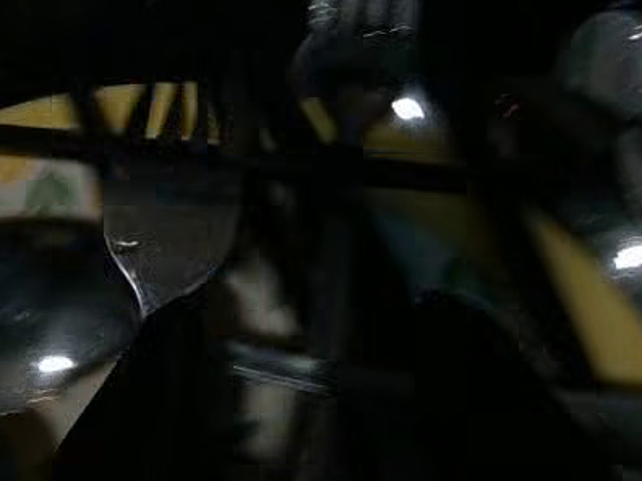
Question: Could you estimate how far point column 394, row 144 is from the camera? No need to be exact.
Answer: 15 cm

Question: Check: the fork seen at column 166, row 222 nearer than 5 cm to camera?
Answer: No

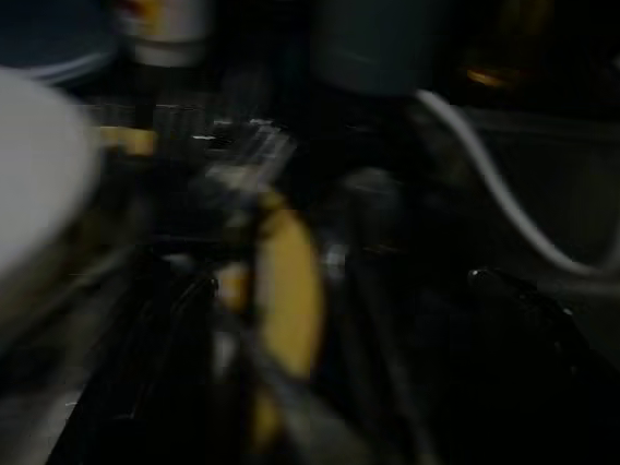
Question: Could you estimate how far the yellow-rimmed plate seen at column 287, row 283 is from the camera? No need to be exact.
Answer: 16 cm

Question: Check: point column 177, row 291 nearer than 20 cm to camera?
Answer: Yes

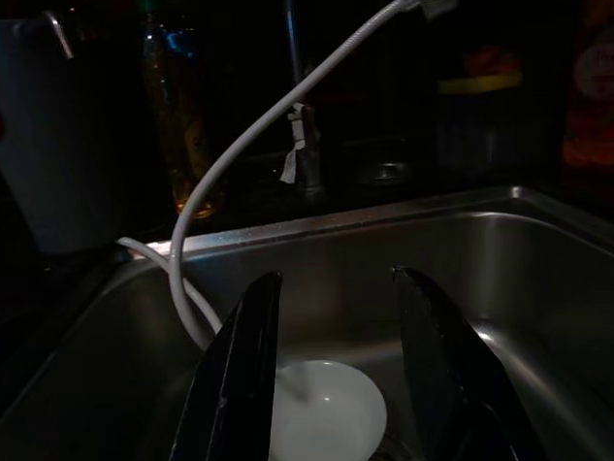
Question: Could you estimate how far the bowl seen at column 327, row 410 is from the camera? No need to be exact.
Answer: 44 cm

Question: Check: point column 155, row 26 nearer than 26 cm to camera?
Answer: No

